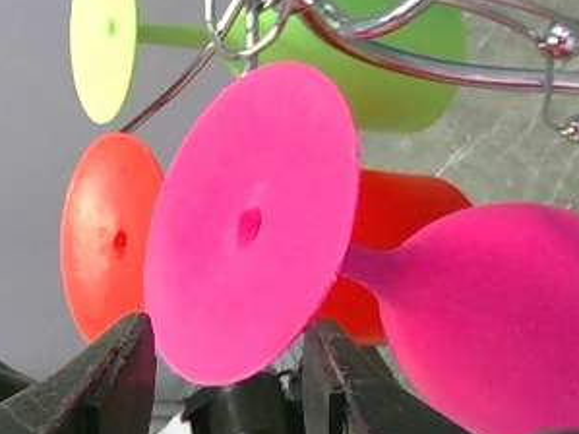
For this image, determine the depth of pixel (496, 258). 20.8 cm
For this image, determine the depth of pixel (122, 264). 25.9 cm
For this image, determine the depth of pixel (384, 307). 21.1 cm
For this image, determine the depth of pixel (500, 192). 56.6 cm
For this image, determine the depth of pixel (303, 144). 16.5 cm
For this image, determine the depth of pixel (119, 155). 25.6 cm
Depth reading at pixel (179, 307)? 18.0 cm
